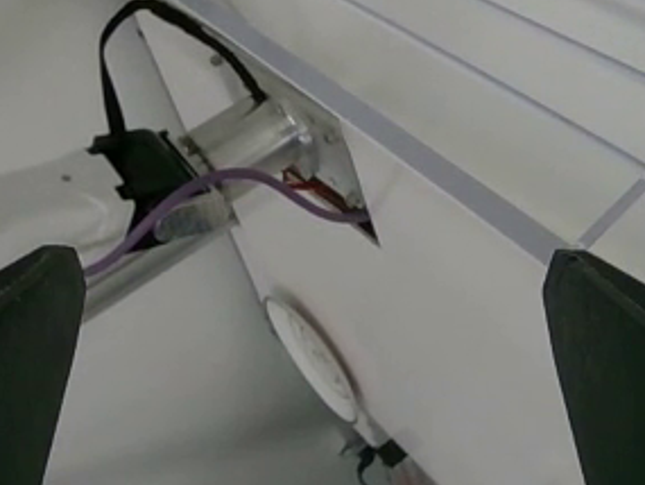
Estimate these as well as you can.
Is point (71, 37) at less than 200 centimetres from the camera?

Yep.

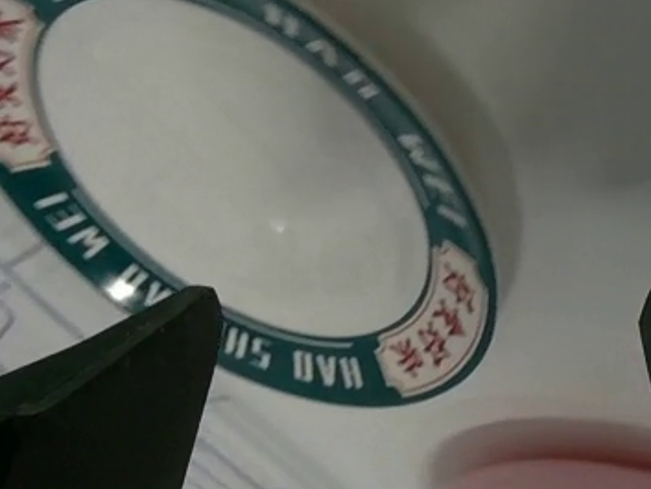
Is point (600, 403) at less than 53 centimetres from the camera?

Yep.

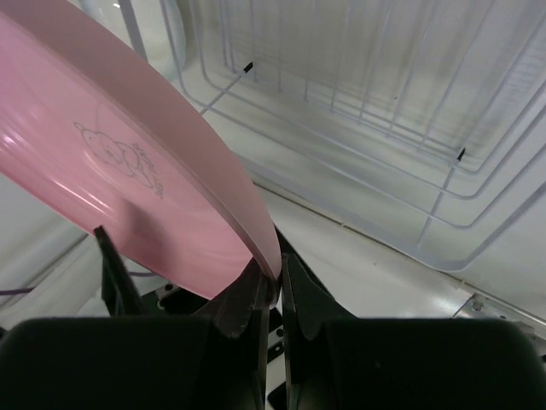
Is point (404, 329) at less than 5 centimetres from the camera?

Yep.

